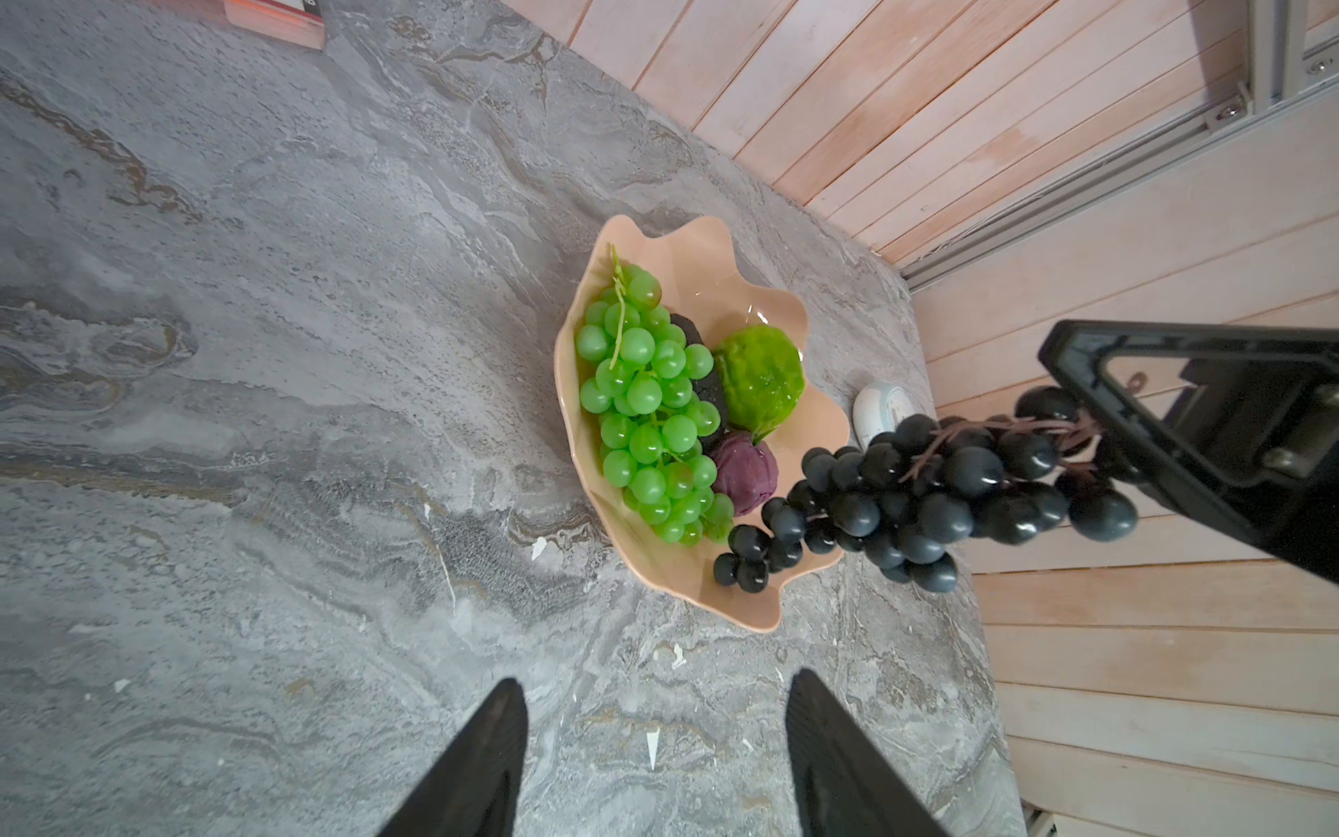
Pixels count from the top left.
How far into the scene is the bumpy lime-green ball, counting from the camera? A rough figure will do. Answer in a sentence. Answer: In camera coordinates, the bumpy lime-green ball has a depth of 299 mm.
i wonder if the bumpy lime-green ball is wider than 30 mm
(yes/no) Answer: Yes.
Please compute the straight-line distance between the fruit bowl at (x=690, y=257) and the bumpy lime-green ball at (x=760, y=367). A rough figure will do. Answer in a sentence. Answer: From the fruit bowl at (x=690, y=257) to the bumpy lime-green ball at (x=760, y=367) it is 88 mm.
